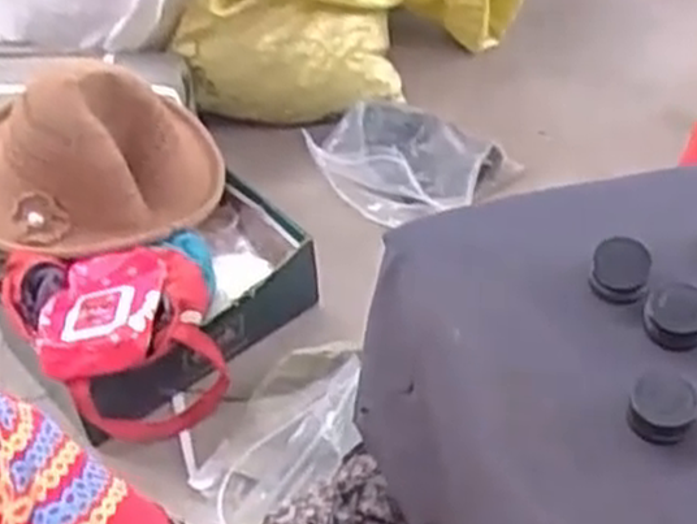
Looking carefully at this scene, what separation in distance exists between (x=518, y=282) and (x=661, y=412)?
10.8cm

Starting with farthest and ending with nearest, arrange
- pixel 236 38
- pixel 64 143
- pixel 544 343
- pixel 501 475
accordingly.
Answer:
pixel 236 38 > pixel 64 143 > pixel 544 343 > pixel 501 475

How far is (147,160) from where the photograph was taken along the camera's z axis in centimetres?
117.6

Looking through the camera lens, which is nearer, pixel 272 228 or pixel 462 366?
pixel 462 366

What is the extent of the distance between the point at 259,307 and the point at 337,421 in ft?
1.015

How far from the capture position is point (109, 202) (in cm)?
110.2

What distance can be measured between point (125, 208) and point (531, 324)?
0.675 metres

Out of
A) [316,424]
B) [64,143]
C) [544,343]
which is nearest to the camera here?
[544,343]

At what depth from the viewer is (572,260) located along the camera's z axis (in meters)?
0.548

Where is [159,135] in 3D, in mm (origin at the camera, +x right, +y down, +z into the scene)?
(-211, -141, 1161)

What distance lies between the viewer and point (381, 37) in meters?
1.417

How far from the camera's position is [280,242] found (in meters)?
1.155

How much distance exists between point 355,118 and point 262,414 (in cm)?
43.7

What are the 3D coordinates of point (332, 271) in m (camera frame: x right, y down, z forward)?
(-0.020, 0.012, 1.265)

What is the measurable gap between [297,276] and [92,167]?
0.244m

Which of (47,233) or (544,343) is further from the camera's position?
(47,233)

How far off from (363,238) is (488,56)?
1.638ft

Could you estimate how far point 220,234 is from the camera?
121.9 centimetres

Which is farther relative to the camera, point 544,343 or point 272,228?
point 272,228

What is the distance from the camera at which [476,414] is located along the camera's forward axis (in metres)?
0.491

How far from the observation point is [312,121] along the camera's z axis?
4.456ft

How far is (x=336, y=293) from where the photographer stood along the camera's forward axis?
4.173ft

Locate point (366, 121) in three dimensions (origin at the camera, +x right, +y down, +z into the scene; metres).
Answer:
(0.024, -0.183, 1.327)
